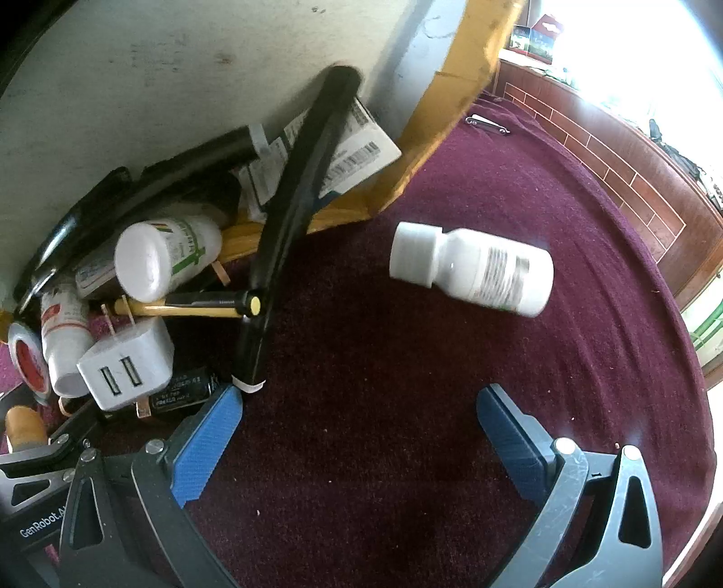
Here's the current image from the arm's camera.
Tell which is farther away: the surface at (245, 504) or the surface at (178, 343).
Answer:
surface at (178, 343)
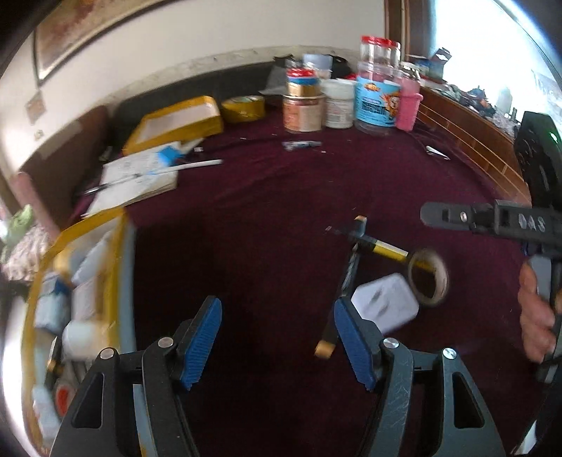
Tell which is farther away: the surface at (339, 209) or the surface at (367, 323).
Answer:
surface at (339, 209)
